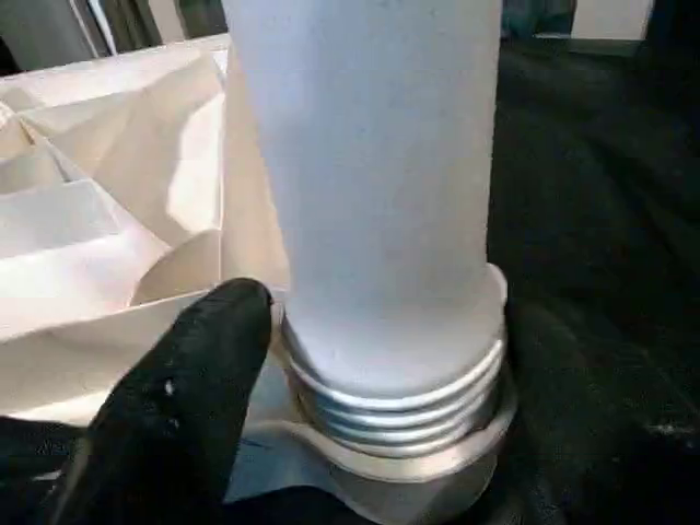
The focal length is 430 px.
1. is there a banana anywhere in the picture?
no, there isn't
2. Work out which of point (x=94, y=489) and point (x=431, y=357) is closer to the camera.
point (x=94, y=489)
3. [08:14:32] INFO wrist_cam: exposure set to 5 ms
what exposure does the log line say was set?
5 ms
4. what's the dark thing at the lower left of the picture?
it's a black gripper finger.
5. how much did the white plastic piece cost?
can't tell from a photo
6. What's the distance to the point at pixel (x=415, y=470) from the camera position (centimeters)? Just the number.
7.6
